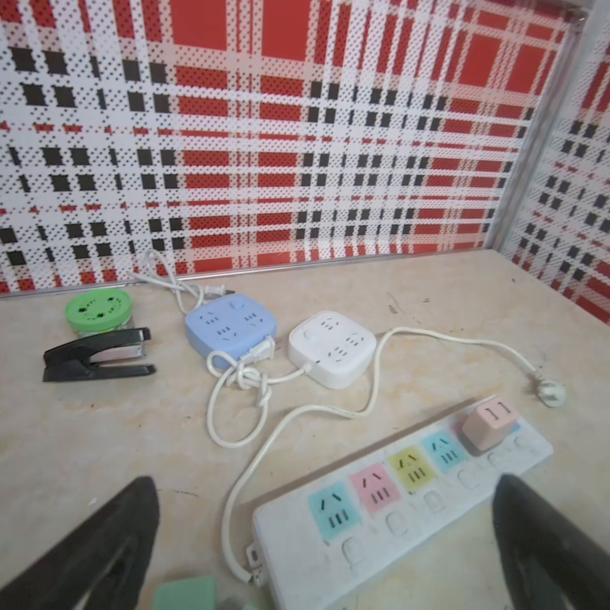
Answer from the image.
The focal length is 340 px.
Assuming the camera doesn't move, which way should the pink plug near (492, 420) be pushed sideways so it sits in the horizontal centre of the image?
left
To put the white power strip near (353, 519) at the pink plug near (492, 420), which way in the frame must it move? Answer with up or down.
up
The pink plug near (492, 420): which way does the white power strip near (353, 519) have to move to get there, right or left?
right
